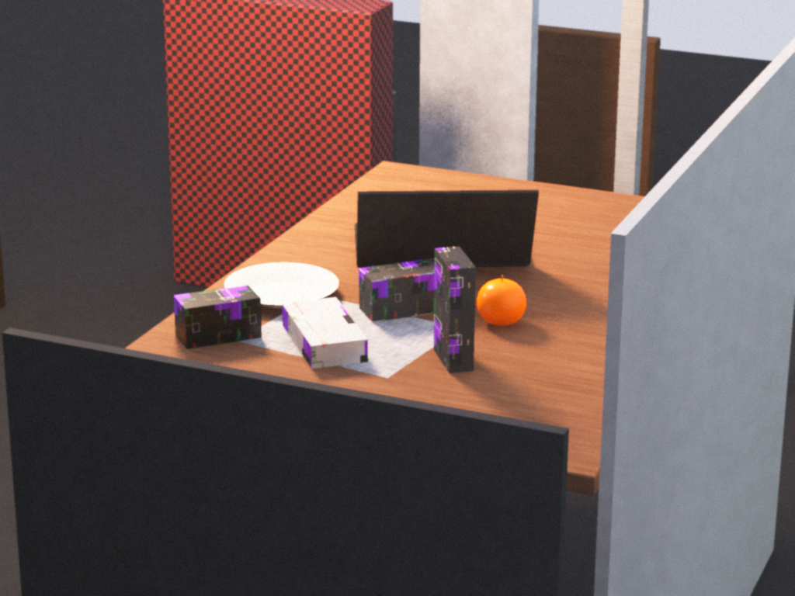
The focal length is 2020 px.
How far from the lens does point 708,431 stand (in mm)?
3282

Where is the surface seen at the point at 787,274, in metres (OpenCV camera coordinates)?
(0.721, -0.044, 3.730)

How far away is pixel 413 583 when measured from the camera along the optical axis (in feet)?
8.960

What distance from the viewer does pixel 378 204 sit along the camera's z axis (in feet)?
11.078

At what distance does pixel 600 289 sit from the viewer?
11.213 feet

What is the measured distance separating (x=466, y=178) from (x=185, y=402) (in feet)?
4.318

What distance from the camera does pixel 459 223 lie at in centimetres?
342.1

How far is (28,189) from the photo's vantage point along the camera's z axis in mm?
6075

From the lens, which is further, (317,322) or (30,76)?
(30,76)

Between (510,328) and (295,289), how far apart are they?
387 mm

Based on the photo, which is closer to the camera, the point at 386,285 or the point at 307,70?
the point at 386,285

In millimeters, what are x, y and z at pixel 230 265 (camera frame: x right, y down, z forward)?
(-436, -84, 5287)

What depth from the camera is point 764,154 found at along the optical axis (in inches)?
132.58

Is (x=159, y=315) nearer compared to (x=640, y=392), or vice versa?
(x=640, y=392)

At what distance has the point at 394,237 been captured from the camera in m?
3.445

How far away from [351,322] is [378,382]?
0.498 ft

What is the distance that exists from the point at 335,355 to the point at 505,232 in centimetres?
48.2
